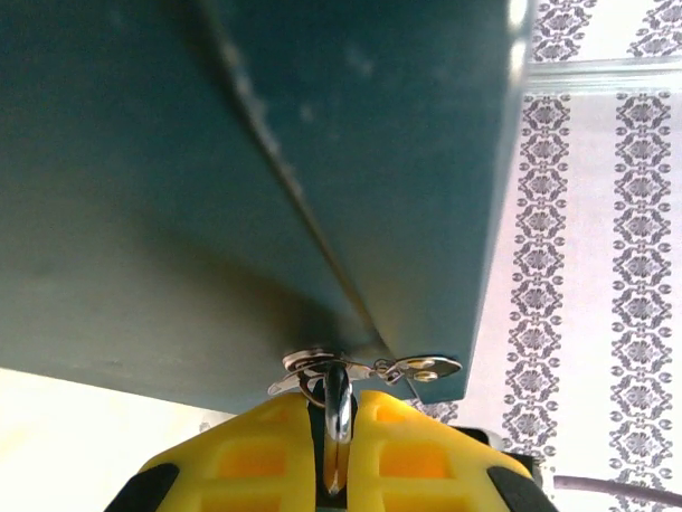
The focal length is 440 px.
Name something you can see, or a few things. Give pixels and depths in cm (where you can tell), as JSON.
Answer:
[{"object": "hasp", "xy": [363, 368], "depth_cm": 9.0}, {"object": "box", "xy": [257, 153]}, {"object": "padlock", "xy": [339, 397], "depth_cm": 7.7}]

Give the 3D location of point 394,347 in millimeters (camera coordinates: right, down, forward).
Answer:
(10, 17, 80)

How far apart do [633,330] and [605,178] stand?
0.227 m

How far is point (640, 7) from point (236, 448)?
74.5cm

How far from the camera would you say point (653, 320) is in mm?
610

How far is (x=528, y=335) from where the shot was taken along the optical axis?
0.646m

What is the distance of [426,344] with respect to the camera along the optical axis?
0.080 meters

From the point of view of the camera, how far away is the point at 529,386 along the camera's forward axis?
63.0 centimetres

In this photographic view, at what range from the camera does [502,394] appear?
63.5cm

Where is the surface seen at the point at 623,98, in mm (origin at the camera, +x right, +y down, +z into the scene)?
(438, -244, 689)

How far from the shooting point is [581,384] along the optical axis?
0.614m

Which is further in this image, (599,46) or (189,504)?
(599,46)

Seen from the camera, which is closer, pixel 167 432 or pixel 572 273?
pixel 167 432

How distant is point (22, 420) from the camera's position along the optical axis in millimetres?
111

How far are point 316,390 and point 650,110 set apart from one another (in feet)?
2.613

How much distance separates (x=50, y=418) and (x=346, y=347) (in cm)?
9.5

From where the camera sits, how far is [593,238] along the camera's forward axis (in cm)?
65.5

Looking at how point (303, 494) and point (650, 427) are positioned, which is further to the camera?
point (650, 427)
